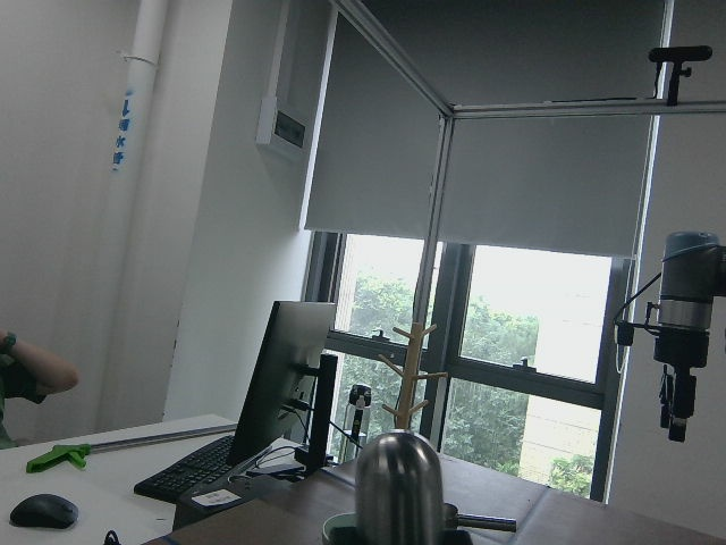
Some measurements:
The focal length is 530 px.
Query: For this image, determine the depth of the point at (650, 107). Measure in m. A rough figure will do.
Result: The point at (650, 107) sits about 1.2 m away.
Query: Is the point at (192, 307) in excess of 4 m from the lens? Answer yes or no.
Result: No
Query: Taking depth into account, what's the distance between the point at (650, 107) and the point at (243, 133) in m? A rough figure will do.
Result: Straight line: 1.9 m.
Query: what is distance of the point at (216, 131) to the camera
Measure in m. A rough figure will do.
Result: That's 2.4 m.
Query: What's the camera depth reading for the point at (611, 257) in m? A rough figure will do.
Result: It's 2.4 m away.
